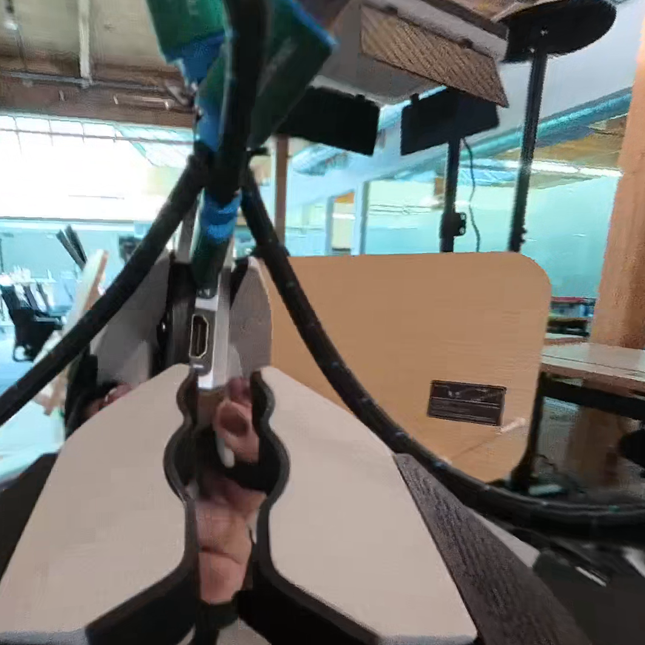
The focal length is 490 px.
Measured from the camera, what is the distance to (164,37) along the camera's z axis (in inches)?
5.04

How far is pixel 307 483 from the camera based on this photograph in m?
0.085

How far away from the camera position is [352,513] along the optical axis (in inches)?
3.15

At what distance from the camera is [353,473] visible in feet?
0.293

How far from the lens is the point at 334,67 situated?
2.511 ft

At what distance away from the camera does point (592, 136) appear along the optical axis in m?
5.017

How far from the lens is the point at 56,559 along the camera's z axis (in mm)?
62

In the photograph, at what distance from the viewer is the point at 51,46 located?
5038 mm

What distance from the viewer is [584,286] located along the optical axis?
4.667 metres
